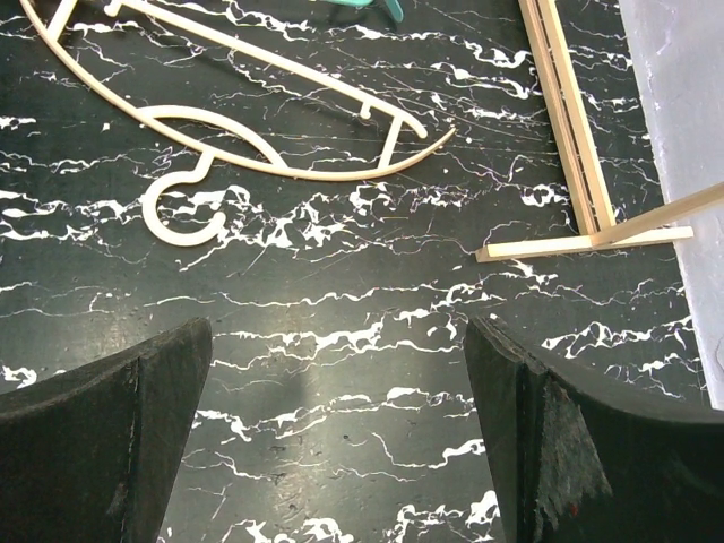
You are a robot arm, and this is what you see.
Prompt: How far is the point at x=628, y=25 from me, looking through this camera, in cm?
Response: 58.1 cm.

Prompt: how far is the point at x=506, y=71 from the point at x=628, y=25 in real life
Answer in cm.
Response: Just about 22.1 cm.

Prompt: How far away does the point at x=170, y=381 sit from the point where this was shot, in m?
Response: About 0.116 m.

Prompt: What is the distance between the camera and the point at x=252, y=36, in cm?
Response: Close to 43.3 cm.

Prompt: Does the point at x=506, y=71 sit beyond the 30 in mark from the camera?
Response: No

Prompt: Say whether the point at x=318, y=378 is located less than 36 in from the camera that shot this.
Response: Yes

